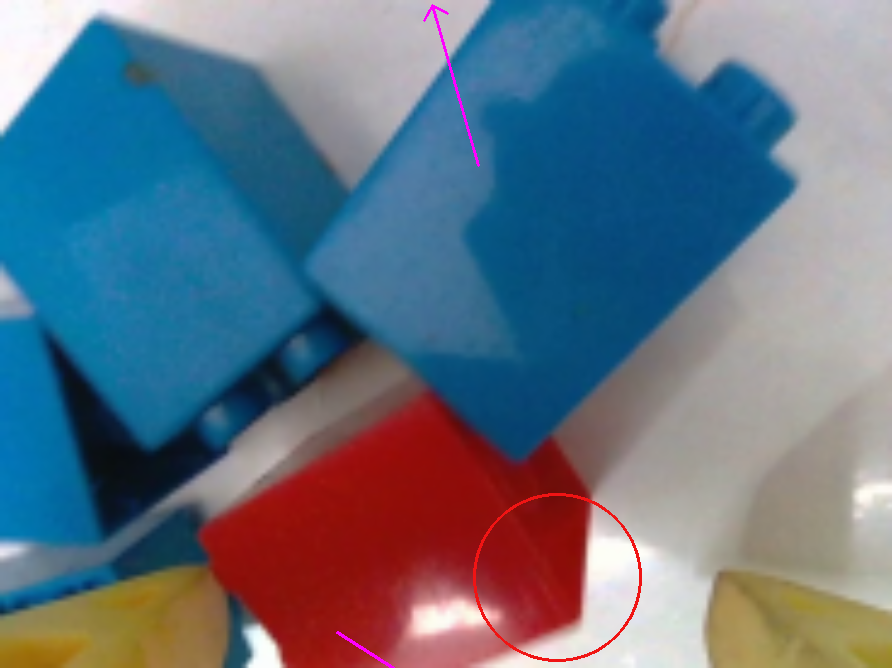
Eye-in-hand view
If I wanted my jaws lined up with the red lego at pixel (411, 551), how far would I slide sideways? 7 millimetres to the left
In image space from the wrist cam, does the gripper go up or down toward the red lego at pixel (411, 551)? up
